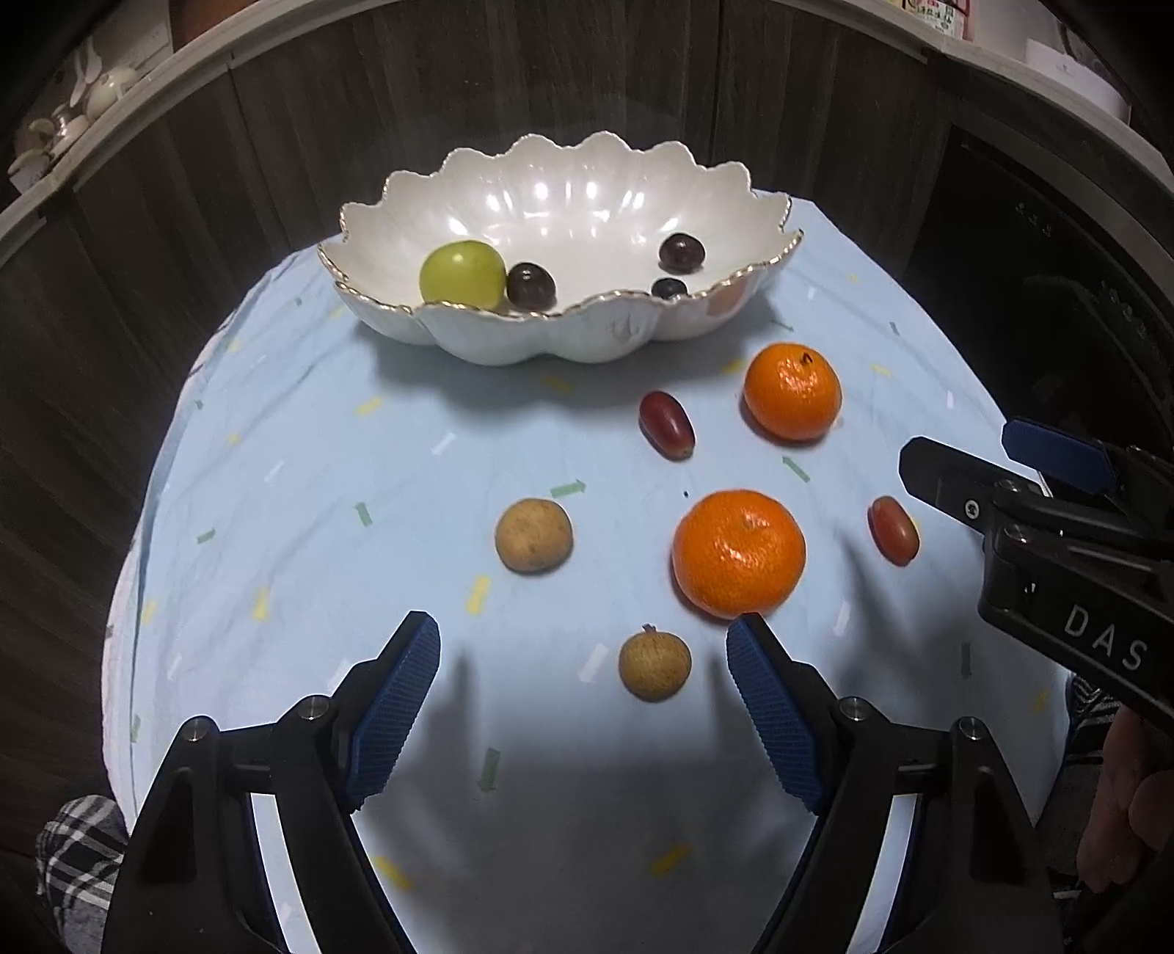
Input: If a sheet were pulled sideways across the picture so it covered the green fruit @ <463, 274> before the smaller longan @ <654, 665>, which side would it come from, left or right?
Output: left
Input: In the camera view, does sliding the red grape @ <666, 424> toward the green fruit @ <463, 274> mean moving it left or right?
Output: left
